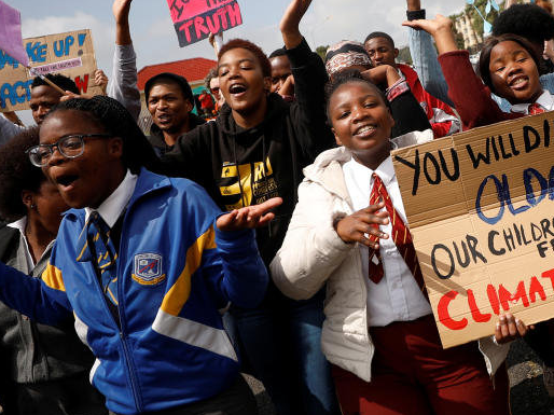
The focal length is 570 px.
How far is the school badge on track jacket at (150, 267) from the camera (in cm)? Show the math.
Edge pixels: (131, 274), (165, 274)
Actual size ≈ 11.9 cm
Size in pixels = 165 - 131 = 34 px
Depth = focal length · actual size / size in pixels = 570 · 11.9 / 34 = 199.5 cm
